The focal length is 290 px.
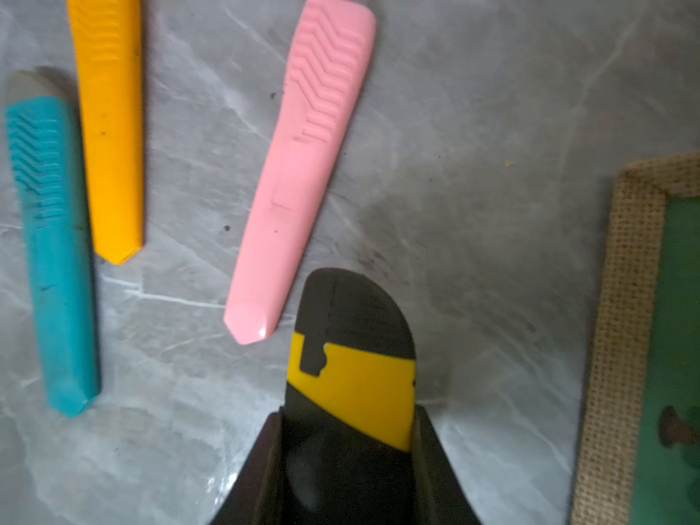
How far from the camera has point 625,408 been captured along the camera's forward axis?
4.62 inches

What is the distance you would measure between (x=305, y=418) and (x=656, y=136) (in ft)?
0.558

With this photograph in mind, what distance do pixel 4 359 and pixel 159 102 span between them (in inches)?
5.77

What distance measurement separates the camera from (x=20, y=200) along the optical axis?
0.422 ft

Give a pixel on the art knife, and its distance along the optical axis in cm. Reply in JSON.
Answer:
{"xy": [353, 354], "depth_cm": 8.3}

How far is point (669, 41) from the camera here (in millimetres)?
132

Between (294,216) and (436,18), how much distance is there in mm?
107

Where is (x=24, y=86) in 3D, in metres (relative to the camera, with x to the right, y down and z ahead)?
(-0.158, -0.080, 0.131)

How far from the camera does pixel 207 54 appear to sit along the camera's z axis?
141mm

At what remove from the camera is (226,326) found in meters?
0.133

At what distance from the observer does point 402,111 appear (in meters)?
0.135

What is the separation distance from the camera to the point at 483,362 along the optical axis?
0.128 meters

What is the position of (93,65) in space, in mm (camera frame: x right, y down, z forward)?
(-120, -86, 128)

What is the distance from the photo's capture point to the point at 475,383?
12.7cm

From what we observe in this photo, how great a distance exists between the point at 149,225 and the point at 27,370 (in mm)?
94
